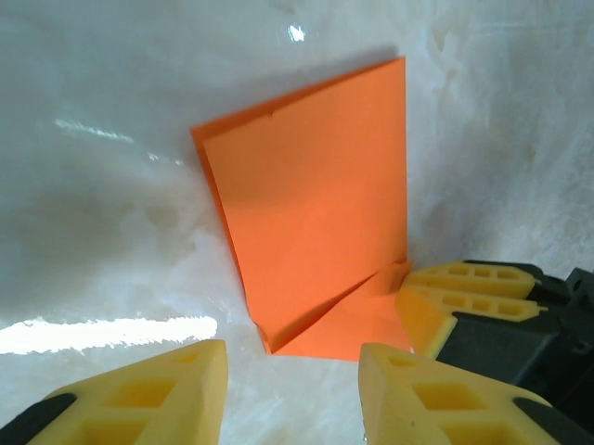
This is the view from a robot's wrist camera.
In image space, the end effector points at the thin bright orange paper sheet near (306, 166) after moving up.
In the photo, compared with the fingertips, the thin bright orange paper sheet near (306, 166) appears higher.
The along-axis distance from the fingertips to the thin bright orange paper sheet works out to 2.5 in.
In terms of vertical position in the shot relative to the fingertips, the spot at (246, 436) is further down.
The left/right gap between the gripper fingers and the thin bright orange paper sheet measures 0.2 in to the right.
